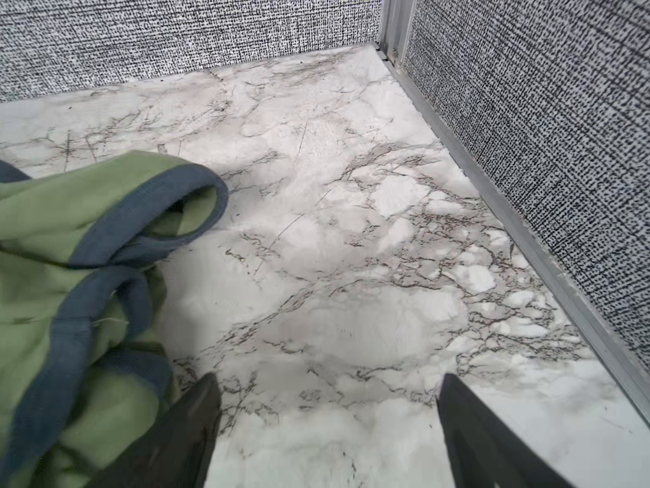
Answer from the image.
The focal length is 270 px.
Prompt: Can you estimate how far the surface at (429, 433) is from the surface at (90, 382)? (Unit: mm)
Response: about 184 millimetres

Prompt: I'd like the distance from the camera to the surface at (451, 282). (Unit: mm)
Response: about 214 millimetres

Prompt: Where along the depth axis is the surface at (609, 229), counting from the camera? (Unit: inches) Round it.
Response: about 9 inches

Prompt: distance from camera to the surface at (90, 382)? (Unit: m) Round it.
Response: about 0.13 metres

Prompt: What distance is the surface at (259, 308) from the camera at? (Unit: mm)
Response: about 208 millimetres

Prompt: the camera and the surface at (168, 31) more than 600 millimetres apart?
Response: nope

